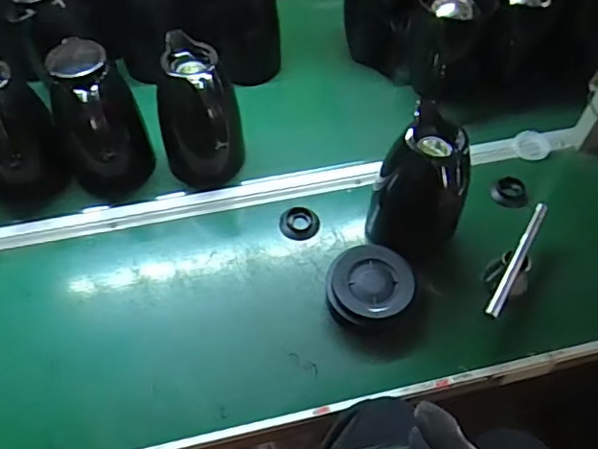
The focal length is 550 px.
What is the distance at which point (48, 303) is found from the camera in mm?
783

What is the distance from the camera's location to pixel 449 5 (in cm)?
87.3

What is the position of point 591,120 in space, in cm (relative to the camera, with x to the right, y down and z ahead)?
(45.4, -16.1, 84.5)

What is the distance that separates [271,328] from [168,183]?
13.08 inches

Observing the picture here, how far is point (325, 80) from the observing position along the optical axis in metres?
1.049

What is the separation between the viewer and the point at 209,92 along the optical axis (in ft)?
2.401

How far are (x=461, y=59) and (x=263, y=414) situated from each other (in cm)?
65.8

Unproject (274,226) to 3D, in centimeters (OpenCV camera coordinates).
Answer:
(-3.8, 0.4, 84.2)

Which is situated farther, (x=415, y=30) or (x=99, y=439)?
(x=415, y=30)

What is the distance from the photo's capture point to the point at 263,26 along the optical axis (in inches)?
36.64

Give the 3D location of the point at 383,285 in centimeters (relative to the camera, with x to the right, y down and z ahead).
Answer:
(11.4, 8.1, 73.0)

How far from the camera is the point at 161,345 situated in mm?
725

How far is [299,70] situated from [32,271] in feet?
2.033

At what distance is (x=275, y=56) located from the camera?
3.294 ft

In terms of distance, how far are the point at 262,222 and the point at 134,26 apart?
43.4 centimetres

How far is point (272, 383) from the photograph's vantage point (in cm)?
70.7

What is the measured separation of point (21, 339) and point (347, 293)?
0.476 m

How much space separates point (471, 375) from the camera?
70.6 cm

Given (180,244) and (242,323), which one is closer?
(242,323)

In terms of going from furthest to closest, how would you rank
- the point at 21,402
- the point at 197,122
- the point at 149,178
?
the point at 149,178
the point at 197,122
the point at 21,402

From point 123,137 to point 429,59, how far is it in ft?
1.655

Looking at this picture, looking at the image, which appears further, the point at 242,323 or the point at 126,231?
the point at 126,231

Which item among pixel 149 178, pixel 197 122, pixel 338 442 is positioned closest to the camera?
pixel 338 442
